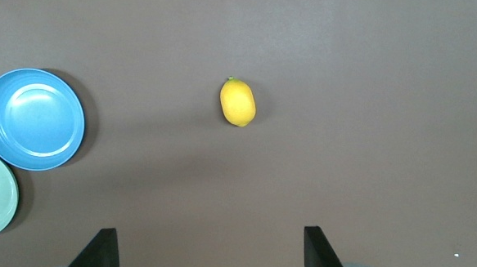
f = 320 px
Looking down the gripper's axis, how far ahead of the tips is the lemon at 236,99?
0.400 metres.
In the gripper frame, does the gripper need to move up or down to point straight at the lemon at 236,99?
Up.
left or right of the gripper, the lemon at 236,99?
Right.
